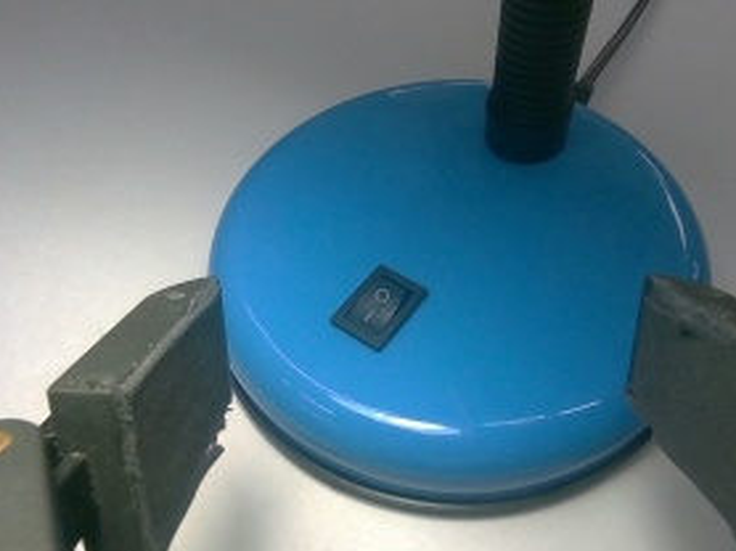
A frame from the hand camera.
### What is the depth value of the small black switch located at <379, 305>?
14.2 cm

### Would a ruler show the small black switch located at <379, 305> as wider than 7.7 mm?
Yes

